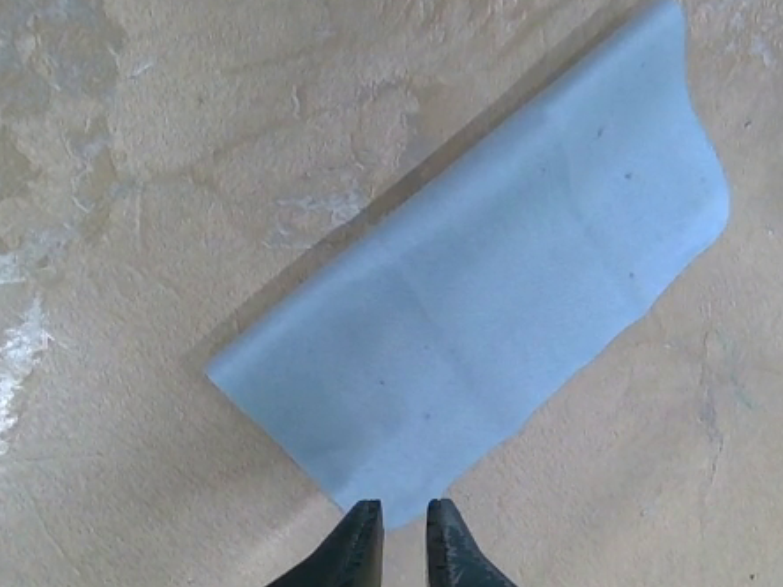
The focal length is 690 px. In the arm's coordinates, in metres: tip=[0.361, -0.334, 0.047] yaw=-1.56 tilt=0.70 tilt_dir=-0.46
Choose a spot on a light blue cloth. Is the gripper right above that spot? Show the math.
Light blue cloth: pixel (411, 356)
Going straight down, the gripper lands at: (369, 475)
Gap right in the image: about 0.010 m
Gap up in the image: about 0.030 m
Image right, in the arm's axes = (cos(yaw), sin(yaw)) = (cos(-1.56), sin(-1.56)) = (0.011, -1.000)
Image up, in the arm's axes = (-sin(yaw), cos(yaw)) = (1.000, 0.011)
Move = gap right * image right + gap up * image up = 0.010 * (0.011, -1.000) + 0.030 * (1.000, 0.011) = (0.030, -0.010) m
Goal = tip + move = (0.361, -0.334) + (0.030, -0.010) = (0.391, -0.344) m
Length of the move = sqrt(0.030^2 + (-0.010)^2) = 0.032 m
Lined up (within 0.02 m)? 0.032 >= 0.02, so no
